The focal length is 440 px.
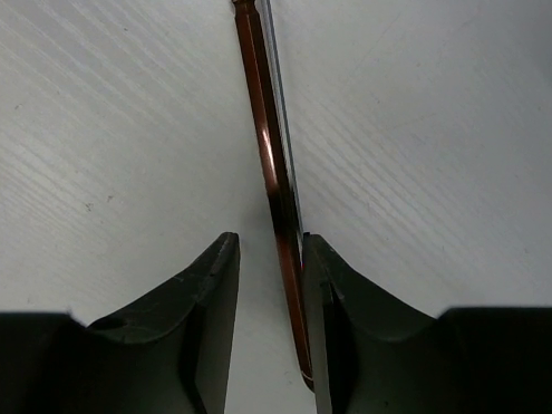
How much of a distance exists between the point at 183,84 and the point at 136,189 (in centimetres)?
4.0

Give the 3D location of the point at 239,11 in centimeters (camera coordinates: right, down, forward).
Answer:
(-1.2, -6.2, 13.7)

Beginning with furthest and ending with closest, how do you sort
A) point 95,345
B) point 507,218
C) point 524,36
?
point 507,218 > point 524,36 > point 95,345

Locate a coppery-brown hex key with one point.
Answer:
[268,127]

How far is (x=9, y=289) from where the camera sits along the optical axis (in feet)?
0.517

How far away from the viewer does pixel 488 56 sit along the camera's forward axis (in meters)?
0.154

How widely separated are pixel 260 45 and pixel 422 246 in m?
0.098

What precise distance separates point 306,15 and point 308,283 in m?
0.087

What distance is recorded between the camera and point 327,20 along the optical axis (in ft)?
0.470

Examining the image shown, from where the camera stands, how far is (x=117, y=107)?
0.143 metres

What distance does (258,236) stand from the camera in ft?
0.537

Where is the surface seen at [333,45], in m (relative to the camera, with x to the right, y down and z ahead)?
(0.020, -0.055, 0.146)

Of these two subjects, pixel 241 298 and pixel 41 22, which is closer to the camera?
pixel 41 22

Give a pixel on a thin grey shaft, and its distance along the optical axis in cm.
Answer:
(276, 71), 14.5 cm

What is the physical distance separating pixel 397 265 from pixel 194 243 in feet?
0.260

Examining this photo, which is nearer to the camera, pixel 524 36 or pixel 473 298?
pixel 524 36

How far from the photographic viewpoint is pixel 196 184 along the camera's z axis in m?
0.155

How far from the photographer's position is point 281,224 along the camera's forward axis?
0.523 ft

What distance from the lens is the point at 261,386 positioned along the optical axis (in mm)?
184
